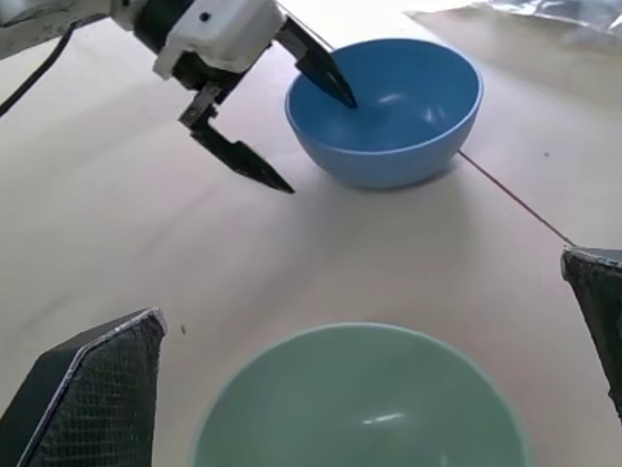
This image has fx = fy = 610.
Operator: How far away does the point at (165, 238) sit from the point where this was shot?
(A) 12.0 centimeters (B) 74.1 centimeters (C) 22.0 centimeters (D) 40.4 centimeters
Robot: (D)
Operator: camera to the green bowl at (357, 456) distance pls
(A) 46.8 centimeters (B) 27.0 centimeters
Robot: (B)
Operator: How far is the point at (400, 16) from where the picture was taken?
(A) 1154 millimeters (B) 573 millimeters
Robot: (B)
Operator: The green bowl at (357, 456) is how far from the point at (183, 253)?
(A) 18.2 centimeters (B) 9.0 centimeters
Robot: (A)
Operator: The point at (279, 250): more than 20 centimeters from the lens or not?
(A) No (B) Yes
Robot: (B)
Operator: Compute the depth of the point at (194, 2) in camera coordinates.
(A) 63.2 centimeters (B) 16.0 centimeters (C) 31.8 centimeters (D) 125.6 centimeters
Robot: (C)
